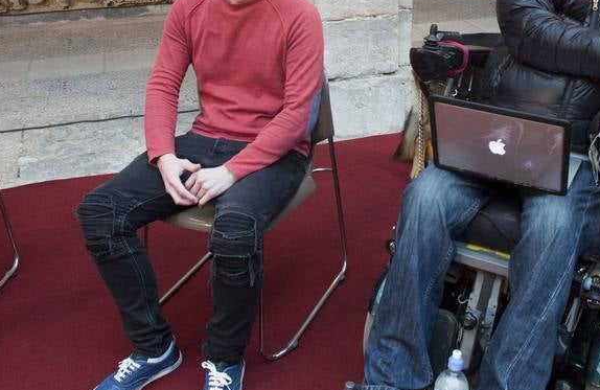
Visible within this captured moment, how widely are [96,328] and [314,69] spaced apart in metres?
1.17

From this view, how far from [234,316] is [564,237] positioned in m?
0.96

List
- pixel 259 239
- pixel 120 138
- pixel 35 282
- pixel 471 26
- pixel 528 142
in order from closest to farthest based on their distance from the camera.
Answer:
pixel 528 142
pixel 259 239
pixel 35 282
pixel 120 138
pixel 471 26

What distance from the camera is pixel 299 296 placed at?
3.00 meters

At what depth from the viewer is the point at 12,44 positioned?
6319 mm

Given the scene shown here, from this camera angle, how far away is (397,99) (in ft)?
14.8

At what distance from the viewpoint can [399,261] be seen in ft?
6.80

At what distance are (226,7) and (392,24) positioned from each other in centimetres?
199

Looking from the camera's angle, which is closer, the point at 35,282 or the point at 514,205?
the point at 514,205

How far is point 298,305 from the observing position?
2943 mm

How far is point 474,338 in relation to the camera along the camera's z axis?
6.96 feet

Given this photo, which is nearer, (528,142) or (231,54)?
(528,142)

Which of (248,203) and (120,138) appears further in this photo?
(120,138)

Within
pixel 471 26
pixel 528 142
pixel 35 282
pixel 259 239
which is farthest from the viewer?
pixel 471 26

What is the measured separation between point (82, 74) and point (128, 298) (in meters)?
3.41

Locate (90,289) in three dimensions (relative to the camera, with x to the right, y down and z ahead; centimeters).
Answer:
(-76, 33, 309)

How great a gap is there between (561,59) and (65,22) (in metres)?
5.60

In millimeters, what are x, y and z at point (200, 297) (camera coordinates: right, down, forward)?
(-356, 363, 3042)

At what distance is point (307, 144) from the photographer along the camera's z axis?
2.66 metres

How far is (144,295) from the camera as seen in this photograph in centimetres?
247

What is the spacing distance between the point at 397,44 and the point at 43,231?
209cm

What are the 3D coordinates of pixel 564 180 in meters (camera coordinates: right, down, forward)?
(0.67, -0.04, 1.98)

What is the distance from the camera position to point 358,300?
295cm
